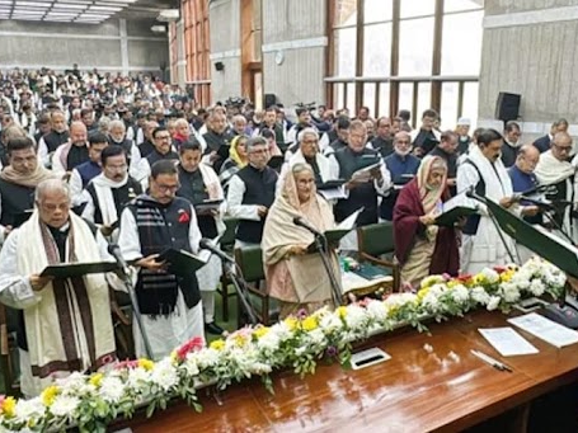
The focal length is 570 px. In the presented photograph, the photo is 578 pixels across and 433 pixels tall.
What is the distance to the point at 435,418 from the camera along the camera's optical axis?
181 cm

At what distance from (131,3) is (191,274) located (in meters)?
23.0

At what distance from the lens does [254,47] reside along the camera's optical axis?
17397 mm

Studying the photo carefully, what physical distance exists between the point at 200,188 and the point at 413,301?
8.87ft

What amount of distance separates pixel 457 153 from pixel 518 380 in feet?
15.7

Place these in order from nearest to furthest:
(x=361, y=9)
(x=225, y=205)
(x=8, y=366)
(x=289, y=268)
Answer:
1. (x=8, y=366)
2. (x=289, y=268)
3. (x=225, y=205)
4. (x=361, y=9)

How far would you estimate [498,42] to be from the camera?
855 cm

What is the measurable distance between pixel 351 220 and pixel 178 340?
1295 millimetres

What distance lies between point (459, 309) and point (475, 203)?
1.90 m

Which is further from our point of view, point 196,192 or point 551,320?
point 196,192

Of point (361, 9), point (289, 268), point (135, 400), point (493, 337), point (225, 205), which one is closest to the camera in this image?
point (135, 400)

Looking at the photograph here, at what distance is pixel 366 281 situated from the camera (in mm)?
4379

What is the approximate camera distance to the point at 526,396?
1.97 m

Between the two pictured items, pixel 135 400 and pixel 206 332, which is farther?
pixel 206 332

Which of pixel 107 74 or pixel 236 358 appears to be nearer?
pixel 236 358

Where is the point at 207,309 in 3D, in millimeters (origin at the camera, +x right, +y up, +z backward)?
(-655, -754, -4708)

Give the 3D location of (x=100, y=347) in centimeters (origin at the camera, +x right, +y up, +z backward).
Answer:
(-101, -71, -319)

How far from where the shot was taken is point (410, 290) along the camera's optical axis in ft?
9.29

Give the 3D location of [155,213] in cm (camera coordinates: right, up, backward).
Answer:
(-78, 1, -344)

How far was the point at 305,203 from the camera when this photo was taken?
3.79m

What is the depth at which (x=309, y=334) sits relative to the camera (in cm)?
218

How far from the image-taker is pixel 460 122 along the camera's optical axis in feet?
27.7

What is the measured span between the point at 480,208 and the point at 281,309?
5.88 feet
